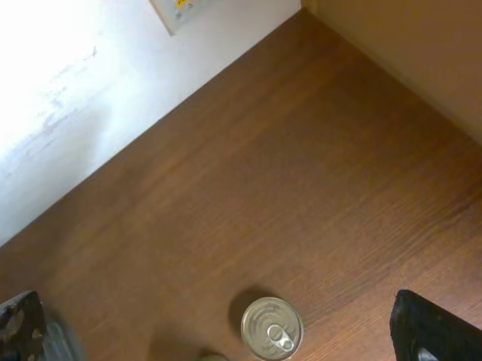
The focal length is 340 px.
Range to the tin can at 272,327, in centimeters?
Roughly 41.2 centimeters
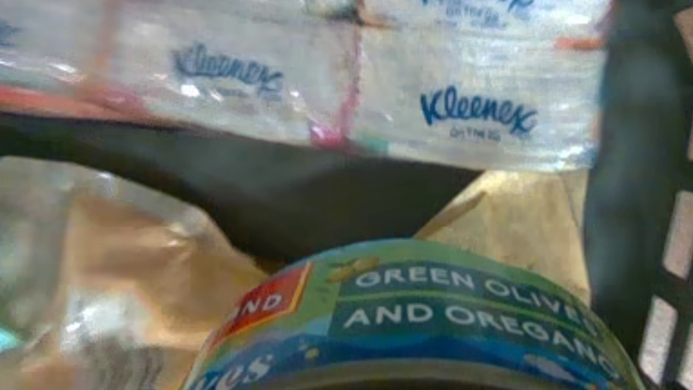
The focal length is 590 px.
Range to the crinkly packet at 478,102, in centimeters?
Roughly 13.2 centimeters
